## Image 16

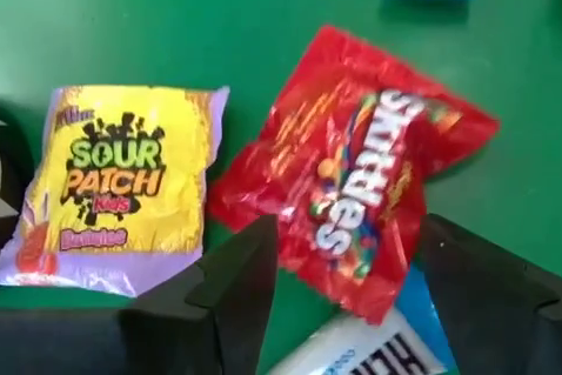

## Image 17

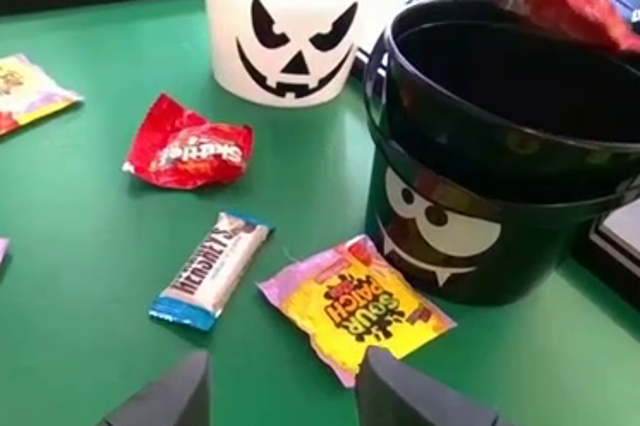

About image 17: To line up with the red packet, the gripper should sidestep left.
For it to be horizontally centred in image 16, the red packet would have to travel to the left.
